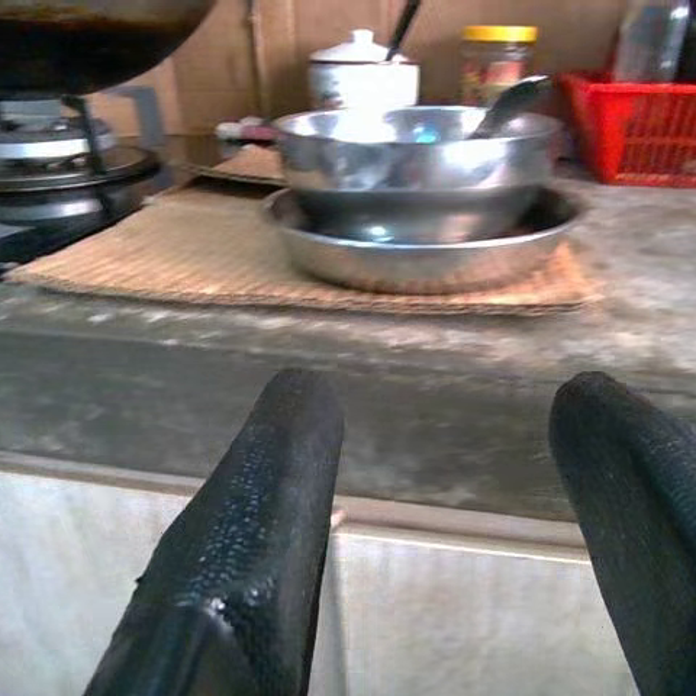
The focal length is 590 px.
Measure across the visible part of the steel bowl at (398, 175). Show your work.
True size ≈ 13.0 cm
Opposite edges: (284, 175), (550, 175)
Size in the image = 550 − 284 = 266 px
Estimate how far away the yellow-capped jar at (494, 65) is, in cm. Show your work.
True size ≈ 6.9 cm
Opposite edges: (463, 65), (529, 65)
Size in the image = 529 − 463 = 66 px
Depth = focal length × true size ÷ size in the image = 590 × 6.9 ÷ 66 = 61.7 cm
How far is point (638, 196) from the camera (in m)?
0.482
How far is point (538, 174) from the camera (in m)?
0.280
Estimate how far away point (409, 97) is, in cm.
63.4
